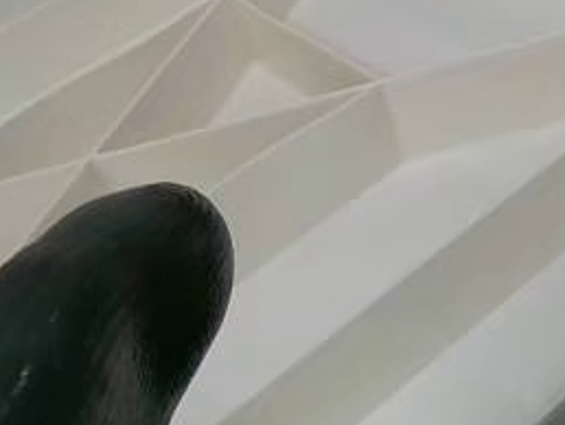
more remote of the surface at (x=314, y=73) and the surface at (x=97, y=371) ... The surface at (x=314, y=73)
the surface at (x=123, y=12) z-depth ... 39 cm
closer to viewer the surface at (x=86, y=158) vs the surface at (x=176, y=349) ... The surface at (x=176, y=349)
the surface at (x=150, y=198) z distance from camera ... 10 cm
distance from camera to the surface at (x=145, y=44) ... 38 cm
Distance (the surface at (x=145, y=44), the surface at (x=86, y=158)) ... 12 cm
